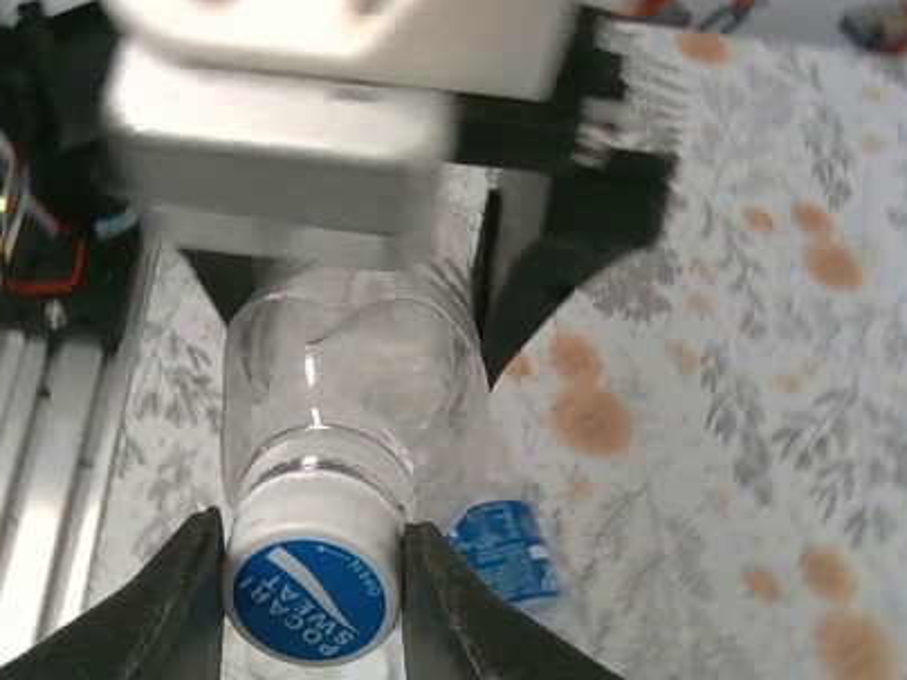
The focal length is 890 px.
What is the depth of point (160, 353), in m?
0.487
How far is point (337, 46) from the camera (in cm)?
10.0
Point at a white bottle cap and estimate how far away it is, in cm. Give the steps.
Pixel: (315, 541)
Edge pixels: (312, 470), (312, 665)
Size in the image = 665 - 470 = 195 px
Real size ≈ 3.2 cm
Distance = focal length · real size / size in the image = 890 · 3.2 / 195 = 14.6 cm
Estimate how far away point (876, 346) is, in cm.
53.9
